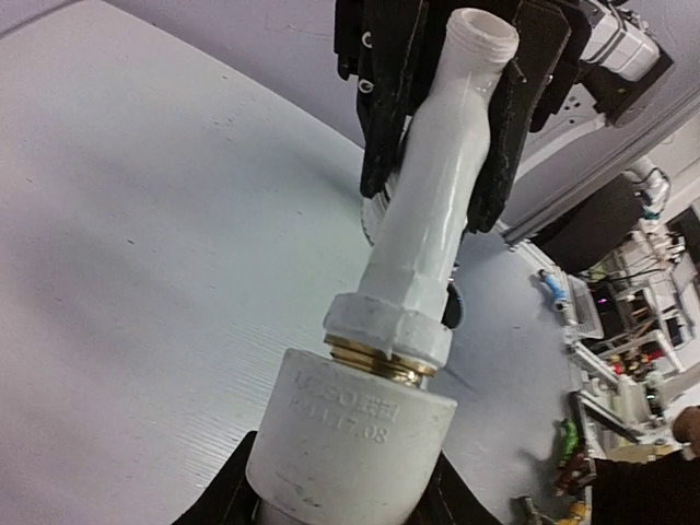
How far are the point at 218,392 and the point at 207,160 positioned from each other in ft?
0.952

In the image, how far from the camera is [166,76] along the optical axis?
487 millimetres

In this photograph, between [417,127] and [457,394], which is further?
[457,394]

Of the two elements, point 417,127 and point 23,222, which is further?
point 23,222

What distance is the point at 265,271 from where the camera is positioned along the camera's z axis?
42.0 cm

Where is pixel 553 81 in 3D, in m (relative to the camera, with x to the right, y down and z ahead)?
(0.091, -0.074, 0.129)

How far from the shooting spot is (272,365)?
36.8 centimetres

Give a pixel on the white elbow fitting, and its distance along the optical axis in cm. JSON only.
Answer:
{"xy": [356, 432], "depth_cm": 5.8}

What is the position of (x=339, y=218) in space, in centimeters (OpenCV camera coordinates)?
(-0.2, -5.4, 53.1)

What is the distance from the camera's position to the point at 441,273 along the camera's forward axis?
0.233 ft

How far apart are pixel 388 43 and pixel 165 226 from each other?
351 millimetres

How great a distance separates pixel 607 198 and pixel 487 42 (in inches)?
54.59

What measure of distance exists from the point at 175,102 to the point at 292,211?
0.787 feet

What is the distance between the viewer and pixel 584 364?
701 millimetres

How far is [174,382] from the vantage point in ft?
0.999

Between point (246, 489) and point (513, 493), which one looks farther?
point (513, 493)

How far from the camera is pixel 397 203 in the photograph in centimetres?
8.0

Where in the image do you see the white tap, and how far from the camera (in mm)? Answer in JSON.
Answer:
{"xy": [432, 208], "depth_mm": 76}

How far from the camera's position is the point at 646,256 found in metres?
2.157

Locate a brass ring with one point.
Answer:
(377, 361)
